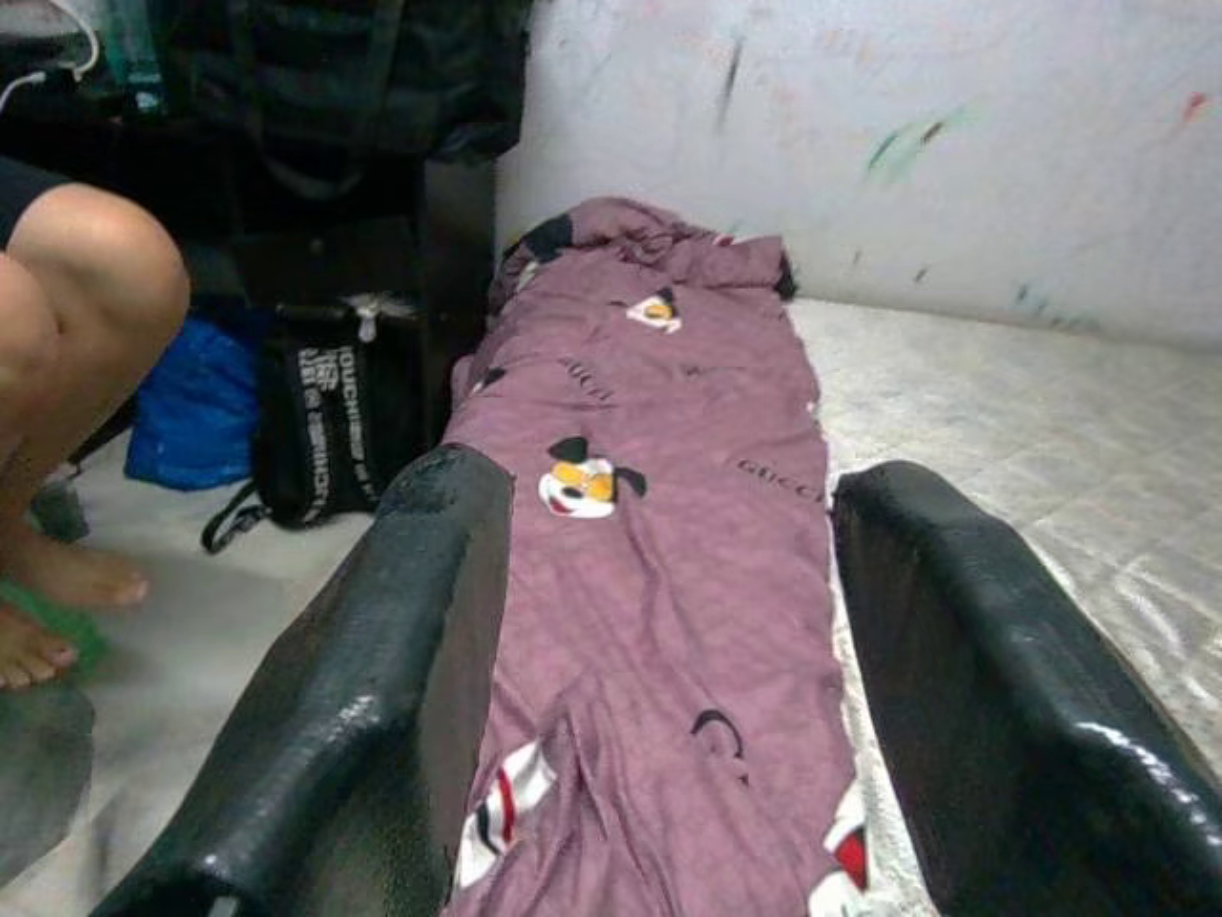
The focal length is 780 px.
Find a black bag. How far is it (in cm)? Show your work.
Position in the image: (358, 81)
Opposite edges: (170, 99), (522, 99)
Apparent size = 522 − 170 = 352 px
Actual size ≈ 46.9 cm
Distance = focal length × actual size ÷ apparent size = 780 × 46.9 ÷ 352 = 103.9 cm
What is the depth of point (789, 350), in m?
1.141
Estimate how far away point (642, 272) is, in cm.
130.7
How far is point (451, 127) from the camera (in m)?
1.030
